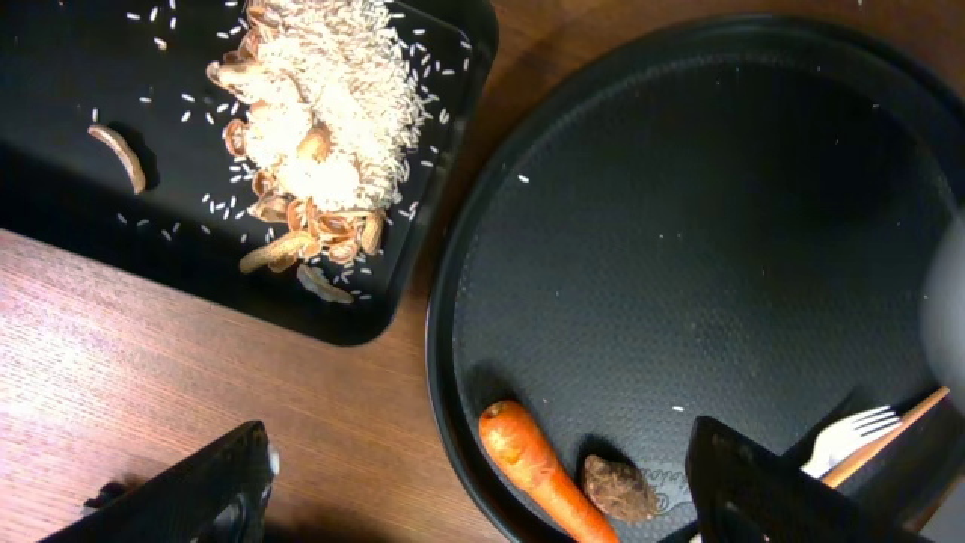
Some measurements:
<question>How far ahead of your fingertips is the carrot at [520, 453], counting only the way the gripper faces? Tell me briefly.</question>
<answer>Around 13.2 centimeters to go.</answer>
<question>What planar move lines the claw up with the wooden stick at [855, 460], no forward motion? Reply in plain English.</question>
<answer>24.8 centimeters to the right and 18.3 centimeters down to line up with the wooden stick at [855, 460].</answer>
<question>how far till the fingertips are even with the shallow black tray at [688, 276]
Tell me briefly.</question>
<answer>19.5 centimeters forward.</answer>
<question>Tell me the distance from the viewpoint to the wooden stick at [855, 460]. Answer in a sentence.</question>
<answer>It's 32.3 centimeters away.</answer>
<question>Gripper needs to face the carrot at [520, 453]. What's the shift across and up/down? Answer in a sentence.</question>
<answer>The offset is 2.1 centimeters to the right and 14.1 centimeters down.</answer>
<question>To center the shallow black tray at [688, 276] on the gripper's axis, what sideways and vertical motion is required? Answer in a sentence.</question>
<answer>Aligning the claw with the shallow black tray at [688, 276] in the gripper's frame takes 12.4 centimeters to the right and 6.1 centimeters down.</answer>
